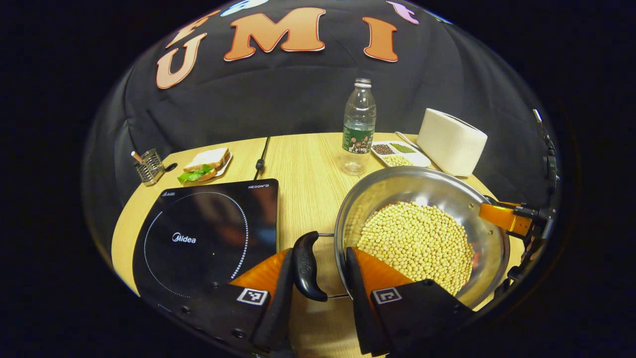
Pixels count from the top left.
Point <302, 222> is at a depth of 24.6cm.
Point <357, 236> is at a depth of 19.4cm.
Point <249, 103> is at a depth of 48.3cm.
